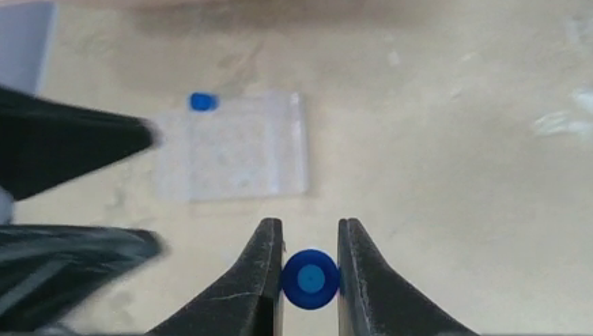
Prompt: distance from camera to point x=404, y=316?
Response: 8.4 centimeters

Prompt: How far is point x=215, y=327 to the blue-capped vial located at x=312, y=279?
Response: 4.9 centimeters

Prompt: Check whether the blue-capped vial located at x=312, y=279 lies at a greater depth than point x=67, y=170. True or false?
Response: false

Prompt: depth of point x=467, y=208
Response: 36.5 centimeters

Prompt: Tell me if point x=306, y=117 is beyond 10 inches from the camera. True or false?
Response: true

